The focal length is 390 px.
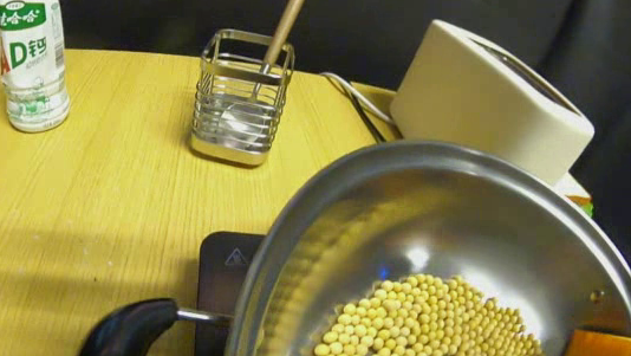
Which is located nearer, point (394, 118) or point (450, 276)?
point (450, 276)

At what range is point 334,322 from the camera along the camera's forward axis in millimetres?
177

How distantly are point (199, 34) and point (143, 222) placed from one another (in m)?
0.419

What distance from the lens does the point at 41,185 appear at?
245 millimetres

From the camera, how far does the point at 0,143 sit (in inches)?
10.31

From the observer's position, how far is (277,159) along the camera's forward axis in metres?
0.357

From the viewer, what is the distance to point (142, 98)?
0.380 m

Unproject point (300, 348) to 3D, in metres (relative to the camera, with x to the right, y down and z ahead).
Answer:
(-0.002, 0.086, 0.155)

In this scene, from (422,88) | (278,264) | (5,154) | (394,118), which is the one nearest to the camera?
(278,264)

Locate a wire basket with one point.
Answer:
(239, 97)

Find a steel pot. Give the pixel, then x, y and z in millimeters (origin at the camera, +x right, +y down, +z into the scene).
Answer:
[443, 233], at (81, 36, 223)

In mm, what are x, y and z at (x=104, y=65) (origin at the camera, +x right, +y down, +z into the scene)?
(-265, -177, 422)

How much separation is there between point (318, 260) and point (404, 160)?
7.0 centimetres

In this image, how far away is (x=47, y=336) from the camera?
0.526 ft

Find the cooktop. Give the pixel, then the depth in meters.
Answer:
(228,263), 0.187 meters

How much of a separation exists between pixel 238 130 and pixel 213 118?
26 millimetres

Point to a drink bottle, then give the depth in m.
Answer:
(28,45), 0.229 m

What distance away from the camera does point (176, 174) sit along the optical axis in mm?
301

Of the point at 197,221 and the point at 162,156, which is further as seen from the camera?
the point at 162,156

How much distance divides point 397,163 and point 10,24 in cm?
30.6

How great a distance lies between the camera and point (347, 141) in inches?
16.48
